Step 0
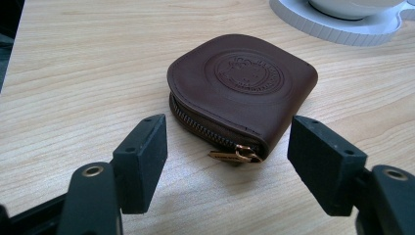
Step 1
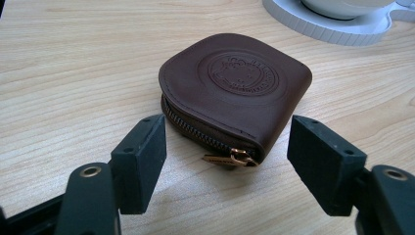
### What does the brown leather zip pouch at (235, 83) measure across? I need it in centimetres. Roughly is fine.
8cm

